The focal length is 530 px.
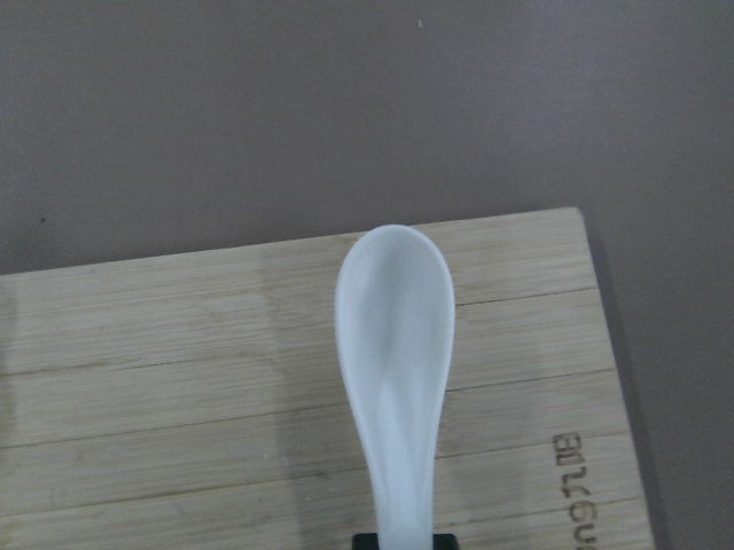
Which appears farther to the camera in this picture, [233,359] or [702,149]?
[702,149]

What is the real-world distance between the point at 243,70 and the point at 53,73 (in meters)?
0.085

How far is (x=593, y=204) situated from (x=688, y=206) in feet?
0.137

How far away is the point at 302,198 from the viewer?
0.226 metres

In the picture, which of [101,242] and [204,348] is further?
[101,242]

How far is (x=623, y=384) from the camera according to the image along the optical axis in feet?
0.692

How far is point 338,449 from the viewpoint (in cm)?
18.7

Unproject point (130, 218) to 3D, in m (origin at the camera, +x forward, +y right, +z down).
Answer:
(0.222, -0.099, -0.025)

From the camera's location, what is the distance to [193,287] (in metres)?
0.200

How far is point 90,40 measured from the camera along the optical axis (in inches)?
9.52

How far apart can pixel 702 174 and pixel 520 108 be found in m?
0.085

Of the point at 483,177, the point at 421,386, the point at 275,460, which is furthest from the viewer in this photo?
the point at 483,177

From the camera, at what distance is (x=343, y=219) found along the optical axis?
22.4cm

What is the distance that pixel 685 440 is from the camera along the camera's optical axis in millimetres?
206

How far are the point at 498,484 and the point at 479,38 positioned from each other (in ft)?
0.633

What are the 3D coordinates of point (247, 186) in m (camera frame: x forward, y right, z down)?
(0.227, -0.051, -0.039)

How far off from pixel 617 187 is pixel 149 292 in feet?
0.647

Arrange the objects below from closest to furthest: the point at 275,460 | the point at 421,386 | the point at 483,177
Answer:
the point at 421,386 → the point at 275,460 → the point at 483,177

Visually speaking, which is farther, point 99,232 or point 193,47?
point 193,47

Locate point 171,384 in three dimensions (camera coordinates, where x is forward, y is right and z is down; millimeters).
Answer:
(191, -70, 38)

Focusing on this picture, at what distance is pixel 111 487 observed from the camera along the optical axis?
0.597 ft

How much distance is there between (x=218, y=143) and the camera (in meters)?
0.231

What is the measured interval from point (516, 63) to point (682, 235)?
105mm
